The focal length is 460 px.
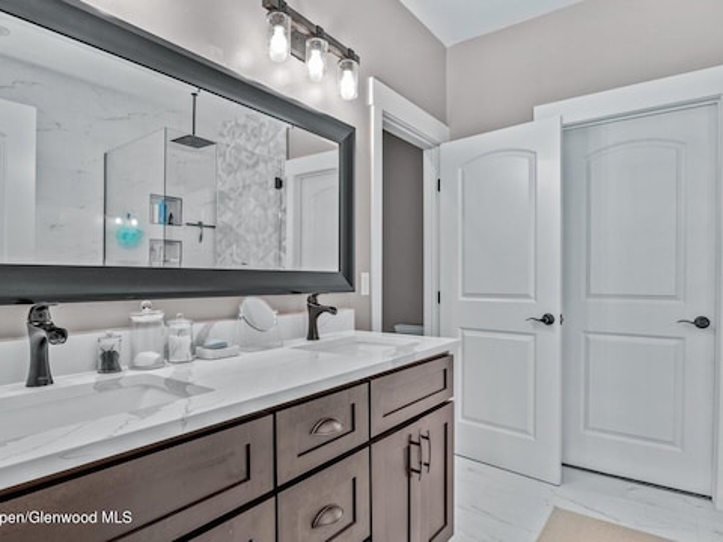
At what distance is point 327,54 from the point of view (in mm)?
1996

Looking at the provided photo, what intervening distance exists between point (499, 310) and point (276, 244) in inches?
60.7

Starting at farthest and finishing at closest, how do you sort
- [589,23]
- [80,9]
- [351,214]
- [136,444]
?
[589,23] → [351,214] → [80,9] → [136,444]

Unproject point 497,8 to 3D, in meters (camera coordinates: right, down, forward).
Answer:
(0.78, -1.52, 2.69)

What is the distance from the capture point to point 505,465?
2.68m

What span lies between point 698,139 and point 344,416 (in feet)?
7.81

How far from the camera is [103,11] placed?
1.16 metres

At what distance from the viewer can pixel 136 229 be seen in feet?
4.00

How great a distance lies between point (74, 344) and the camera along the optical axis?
42.3 inches

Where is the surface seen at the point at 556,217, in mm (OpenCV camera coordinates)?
(1043, -288, 2528)

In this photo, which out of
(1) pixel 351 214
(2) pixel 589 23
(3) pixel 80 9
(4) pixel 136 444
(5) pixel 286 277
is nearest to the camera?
(4) pixel 136 444

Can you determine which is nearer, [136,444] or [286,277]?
[136,444]

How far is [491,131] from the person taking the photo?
2840mm

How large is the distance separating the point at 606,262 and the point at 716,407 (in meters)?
0.86

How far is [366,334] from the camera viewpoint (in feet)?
6.56

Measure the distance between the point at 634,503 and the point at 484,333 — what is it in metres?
1.08

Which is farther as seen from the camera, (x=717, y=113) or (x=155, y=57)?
(x=717, y=113)

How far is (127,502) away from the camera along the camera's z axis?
2.26 feet

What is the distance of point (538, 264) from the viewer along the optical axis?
2.58 metres

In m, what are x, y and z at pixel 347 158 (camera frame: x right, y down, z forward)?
(-0.07, -0.52, 2.10)

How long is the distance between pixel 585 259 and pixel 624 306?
32 centimetres

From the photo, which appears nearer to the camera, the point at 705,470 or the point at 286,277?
the point at 286,277

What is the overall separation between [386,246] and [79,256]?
8.59 feet
